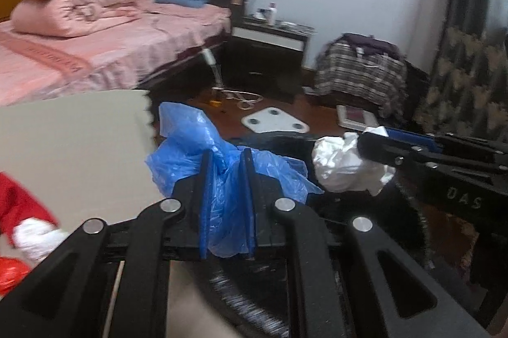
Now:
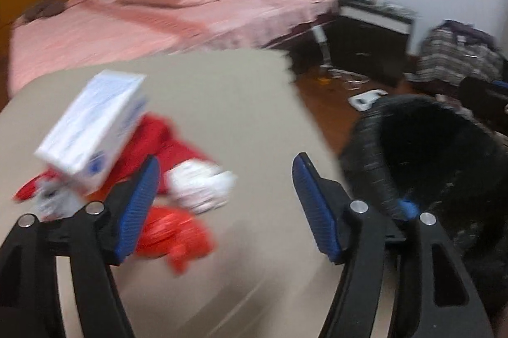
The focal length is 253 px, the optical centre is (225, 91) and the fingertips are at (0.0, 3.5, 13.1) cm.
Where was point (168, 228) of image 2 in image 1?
[13, 277]
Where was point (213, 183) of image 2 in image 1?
[42, 242]
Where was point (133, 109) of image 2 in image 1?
out of view
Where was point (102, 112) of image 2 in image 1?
out of view
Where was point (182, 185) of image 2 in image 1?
[22, 242]
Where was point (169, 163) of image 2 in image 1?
[16, 219]
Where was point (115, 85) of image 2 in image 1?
out of view
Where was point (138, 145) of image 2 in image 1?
out of view
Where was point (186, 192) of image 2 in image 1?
[25, 247]
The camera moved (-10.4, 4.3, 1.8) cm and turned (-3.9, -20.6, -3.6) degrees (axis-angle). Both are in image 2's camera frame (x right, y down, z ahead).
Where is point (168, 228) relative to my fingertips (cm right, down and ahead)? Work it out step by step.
Same point in image 1: (13, 277)
Lens distortion: too large to triangulate
Depth by eye ≈ 16.8 cm
Right of the camera ≈ -4.4 cm
Down from the camera ≈ 10.4 cm
From the fingertips = (right, down, depth) - fingertips = (-4.4, 10.4, 16.8) - (0.0, 3.5, 13.1) = (-4.4, 6.9, 3.7) cm
Between the fingers? no
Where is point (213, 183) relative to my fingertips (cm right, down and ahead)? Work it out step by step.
Same point in image 1: (42, 242)
Lens distortion: too large to triangulate
Depth by eye ≈ 21.6 cm
Right of the camera ≈ -1.1 cm
Down from the camera ≈ 8.3 cm
From the fingertips = (right, down, depth) - fingertips = (-1.1, 8.3, 21.6) - (0.0, 3.5, 13.1) = (-1.1, 4.8, 8.5) cm
Between the fingers? no
